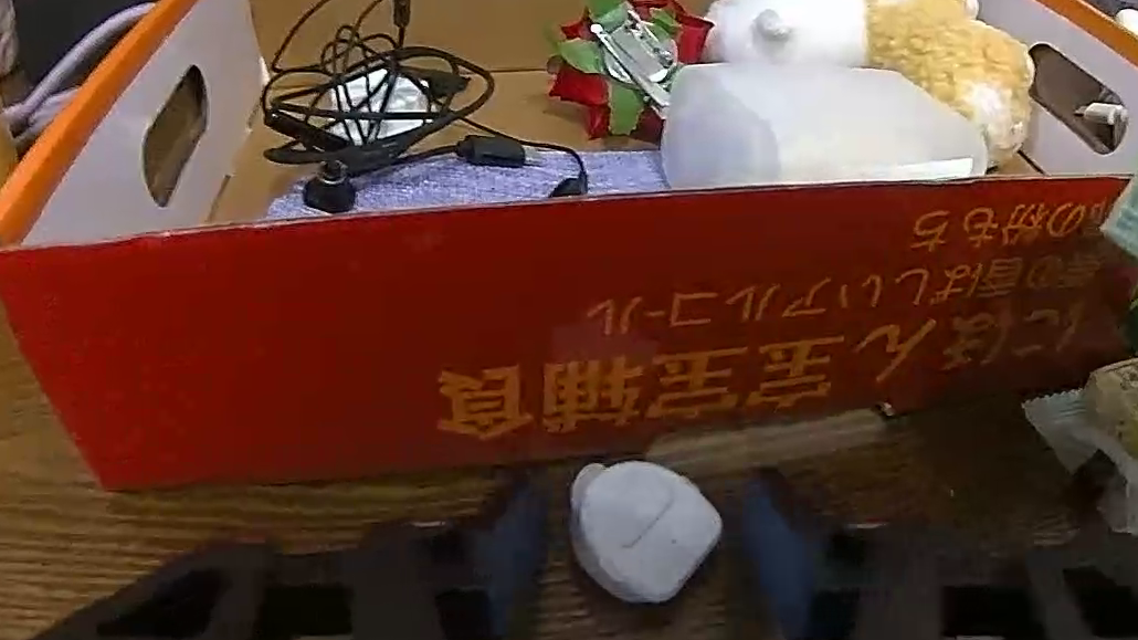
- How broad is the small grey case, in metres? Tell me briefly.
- 0.03 m
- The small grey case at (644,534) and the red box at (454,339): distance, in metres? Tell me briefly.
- ~0.05 m
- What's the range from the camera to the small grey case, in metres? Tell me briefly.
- Somewhere near 0.15 m.
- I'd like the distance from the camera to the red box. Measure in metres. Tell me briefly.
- 0.15 m.
